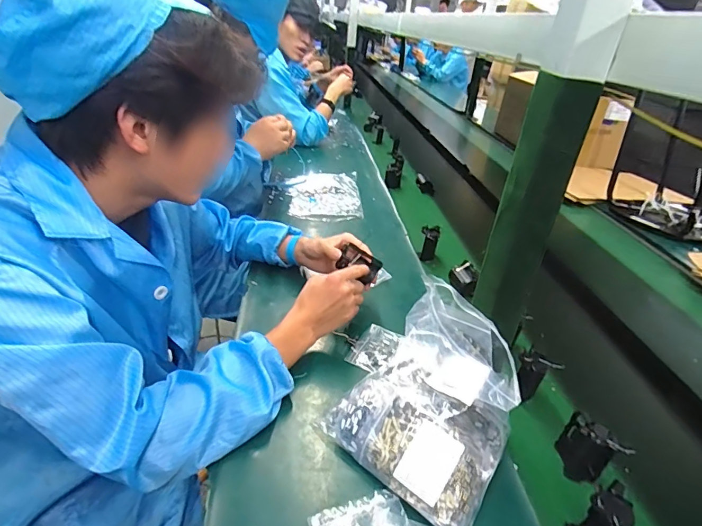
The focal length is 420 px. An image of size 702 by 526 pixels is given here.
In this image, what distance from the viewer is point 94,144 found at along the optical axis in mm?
462

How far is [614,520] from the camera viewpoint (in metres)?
0.40

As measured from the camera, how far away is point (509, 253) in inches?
17.31

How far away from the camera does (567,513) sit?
0.47 meters

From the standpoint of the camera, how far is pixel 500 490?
0.47 metres

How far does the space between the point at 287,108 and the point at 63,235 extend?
119.3cm

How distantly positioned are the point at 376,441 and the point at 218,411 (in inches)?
7.12

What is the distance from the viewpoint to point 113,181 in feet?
1.60

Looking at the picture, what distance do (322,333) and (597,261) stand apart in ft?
2.91

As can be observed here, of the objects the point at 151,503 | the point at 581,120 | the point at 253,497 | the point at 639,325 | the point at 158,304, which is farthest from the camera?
the point at 639,325

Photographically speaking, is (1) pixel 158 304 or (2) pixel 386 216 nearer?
(1) pixel 158 304

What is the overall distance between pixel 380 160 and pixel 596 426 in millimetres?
1258

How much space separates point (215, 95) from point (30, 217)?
23.6cm

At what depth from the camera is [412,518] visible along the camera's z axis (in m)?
0.43

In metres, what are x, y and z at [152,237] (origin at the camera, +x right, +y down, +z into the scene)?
(-0.309, -0.040, 0.651)

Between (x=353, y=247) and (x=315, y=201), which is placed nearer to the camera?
(x=353, y=247)

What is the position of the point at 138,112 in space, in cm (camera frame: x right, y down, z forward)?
(-22.6, -16.0, 44.6)

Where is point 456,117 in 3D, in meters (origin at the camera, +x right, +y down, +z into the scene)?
(0.628, -0.868, 2.490)

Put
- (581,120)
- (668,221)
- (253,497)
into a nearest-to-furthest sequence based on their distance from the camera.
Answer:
(581,120) < (253,497) < (668,221)

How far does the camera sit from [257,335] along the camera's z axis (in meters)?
0.54

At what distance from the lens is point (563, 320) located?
0.84 m

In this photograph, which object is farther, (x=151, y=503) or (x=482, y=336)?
(x=151, y=503)

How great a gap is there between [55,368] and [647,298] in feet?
3.83
